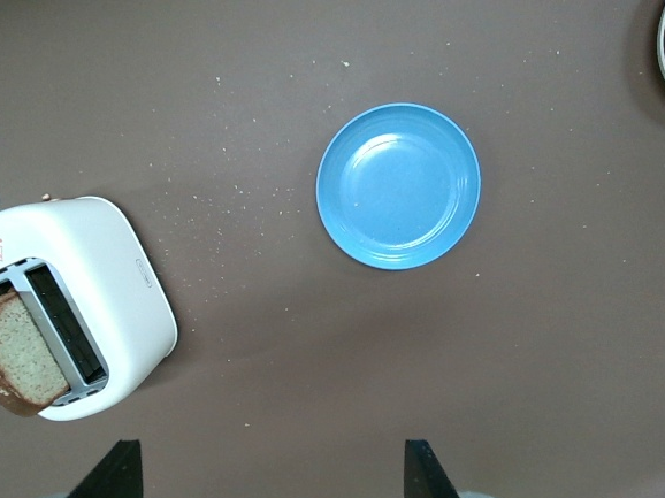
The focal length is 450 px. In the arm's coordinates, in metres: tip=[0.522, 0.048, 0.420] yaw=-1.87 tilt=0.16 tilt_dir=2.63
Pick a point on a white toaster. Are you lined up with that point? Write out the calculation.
White toaster: at (116, 282)
Going straight down, the gripper lands at: (306, 249)
Error right in the picture ≈ -0.200 m
Error up in the picture ≈ -0.011 m
Picture right, in the arm's axes = (cos(yaw), sin(yaw)) = (cos(-1.87), sin(-1.87)) = (-0.295, -0.956)
Picture up, in the arm's axes = (-sin(yaw), cos(yaw)) = (0.956, -0.295)
Move = error right × picture right + error up × picture up = -0.200 × (-0.295, -0.956) + (-0.011) × (0.956, -0.295) = (0.048, 0.194) m
Target = tip + move = (0.522, 0.048) + (0.048, 0.194) = (0.570, 0.242) m
Length of the move = √(0.048² + 0.194²) = 0.200 m
Lined up (within 0.02 m)? 0.200 ≥ 0.02, so no
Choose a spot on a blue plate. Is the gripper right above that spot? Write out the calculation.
Blue plate: at (397, 184)
Going straight down, the gripper lands at: (306, 249)
Error right in the picture ≈ 0.114 m
Error up in the picture ≈ 0.080 m
Picture right, in the arm's axes = (cos(yaw), sin(yaw)) = (cos(-1.87), sin(-1.87)) = (-0.295, -0.956)
Picture up, in the arm's axes = (-sin(yaw), cos(yaw)) = (0.956, -0.295)
Move = error right × picture right + error up × picture up = 0.114 × (-0.295, -0.956) + 0.080 × (0.956, -0.295) = (0.043, -0.133) m
Target = tip + move = (0.522, 0.048) + (0.043, -0.133) = (0.565, -0.085) m
Length of the move = √(0.043² + (-0.133)²) = 0.140 m
Lined up (within 0.02 m)? 0.140 ≥ 0.02, so no
